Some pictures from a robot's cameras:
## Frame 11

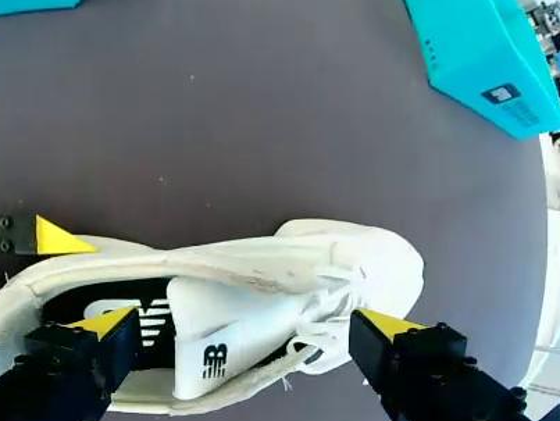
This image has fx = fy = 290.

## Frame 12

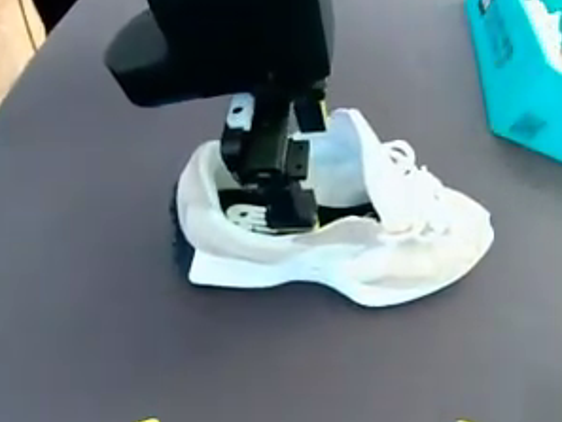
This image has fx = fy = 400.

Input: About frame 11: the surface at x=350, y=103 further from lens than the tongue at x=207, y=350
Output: yes
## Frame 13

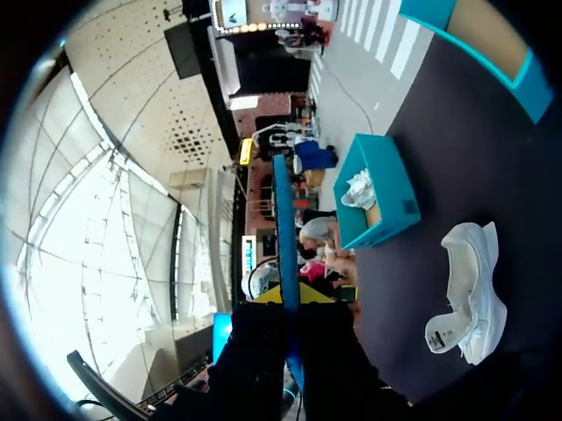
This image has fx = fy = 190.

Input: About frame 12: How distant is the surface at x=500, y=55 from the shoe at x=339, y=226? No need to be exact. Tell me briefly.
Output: Roughly 408 mm in a straight line.
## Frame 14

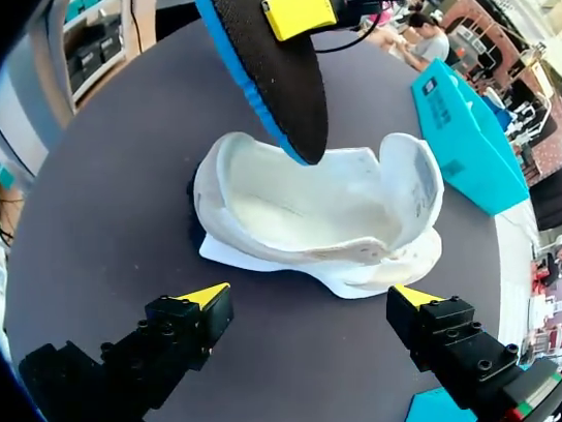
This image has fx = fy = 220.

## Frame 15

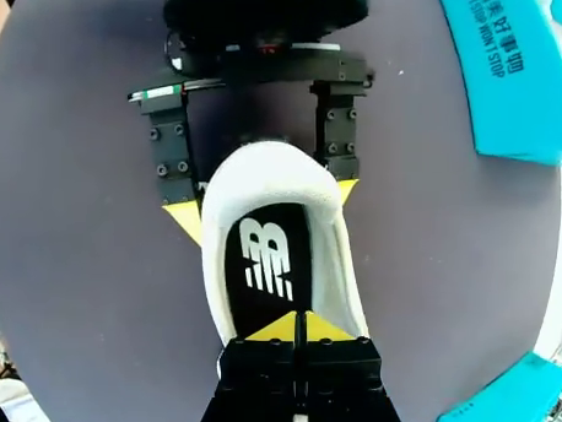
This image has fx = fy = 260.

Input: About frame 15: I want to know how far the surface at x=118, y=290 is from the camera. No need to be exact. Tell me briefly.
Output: 186 mm or so.
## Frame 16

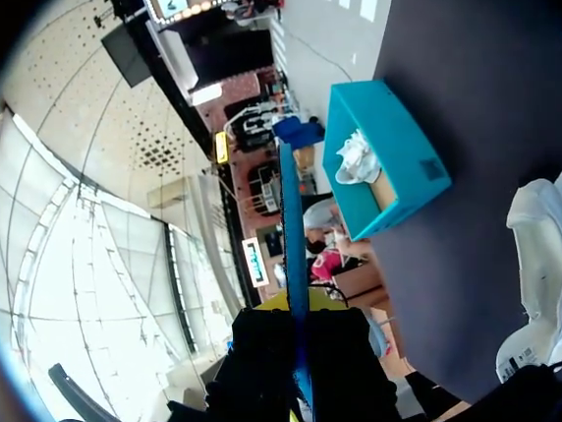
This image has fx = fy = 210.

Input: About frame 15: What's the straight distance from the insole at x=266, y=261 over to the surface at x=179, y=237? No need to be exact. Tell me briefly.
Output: Around 77 mm, point to point.
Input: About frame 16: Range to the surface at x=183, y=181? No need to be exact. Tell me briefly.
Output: I'd estimate 6236 mm.
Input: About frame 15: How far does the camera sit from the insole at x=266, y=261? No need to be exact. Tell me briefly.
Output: The depth is 163 mm.
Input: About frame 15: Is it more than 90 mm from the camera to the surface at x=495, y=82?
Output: yes
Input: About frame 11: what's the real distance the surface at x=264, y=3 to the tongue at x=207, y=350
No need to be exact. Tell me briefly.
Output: About 290 mm, straight-line.
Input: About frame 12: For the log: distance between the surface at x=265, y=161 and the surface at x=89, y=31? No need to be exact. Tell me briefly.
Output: It's about 493 mm.
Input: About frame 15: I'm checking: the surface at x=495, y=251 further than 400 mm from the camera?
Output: no
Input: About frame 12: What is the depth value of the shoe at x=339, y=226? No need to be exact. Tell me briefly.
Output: About 275 mm.
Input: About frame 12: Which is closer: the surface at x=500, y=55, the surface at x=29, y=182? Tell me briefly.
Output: The surface at x=29, y=182 is the nearer one.
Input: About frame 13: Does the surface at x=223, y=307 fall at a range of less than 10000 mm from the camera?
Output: yes
